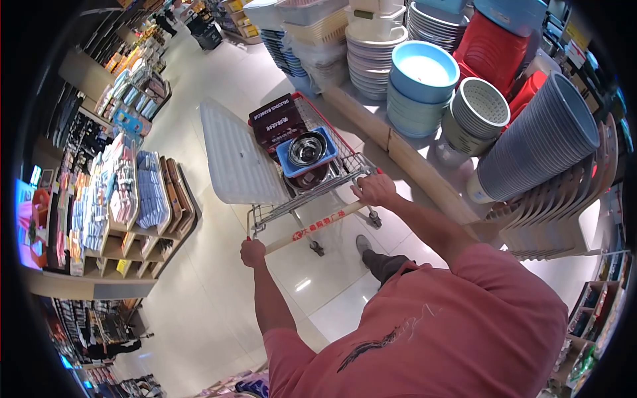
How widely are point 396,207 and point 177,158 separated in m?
2.972

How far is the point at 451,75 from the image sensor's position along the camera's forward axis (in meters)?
0.699

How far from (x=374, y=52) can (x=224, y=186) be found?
0.968 meters

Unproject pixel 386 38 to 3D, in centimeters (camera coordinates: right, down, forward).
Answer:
(28.7, -81.7, 72.4)

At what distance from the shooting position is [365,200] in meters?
0.578

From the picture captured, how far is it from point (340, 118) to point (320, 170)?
836 mm

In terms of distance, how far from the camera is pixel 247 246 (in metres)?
0.602

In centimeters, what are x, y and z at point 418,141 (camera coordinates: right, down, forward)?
(55.5, -38.5, 113.0)

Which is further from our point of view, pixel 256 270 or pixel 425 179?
pixel 425 179

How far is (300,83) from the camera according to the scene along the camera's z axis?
162.6cm

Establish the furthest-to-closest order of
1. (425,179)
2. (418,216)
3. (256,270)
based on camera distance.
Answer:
(425,179)
(256,270)
(418,216)

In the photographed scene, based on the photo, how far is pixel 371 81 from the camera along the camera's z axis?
1.107 metres

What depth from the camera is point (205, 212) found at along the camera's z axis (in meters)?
1.814

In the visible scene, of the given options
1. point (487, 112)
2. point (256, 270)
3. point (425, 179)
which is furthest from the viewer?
point (425, 179)

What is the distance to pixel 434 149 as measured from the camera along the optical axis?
42.94 inches

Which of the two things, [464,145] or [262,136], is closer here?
[464,145]

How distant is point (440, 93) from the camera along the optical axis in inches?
28.38

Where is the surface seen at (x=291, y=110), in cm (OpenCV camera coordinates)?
(-18.1, -45.5, 91.2)

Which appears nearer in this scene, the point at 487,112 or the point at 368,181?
the point at 368,181

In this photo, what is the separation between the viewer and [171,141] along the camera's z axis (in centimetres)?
226.1

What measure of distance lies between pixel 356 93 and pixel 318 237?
109.3cm

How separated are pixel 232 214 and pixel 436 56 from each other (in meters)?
1.959

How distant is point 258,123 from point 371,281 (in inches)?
47.06
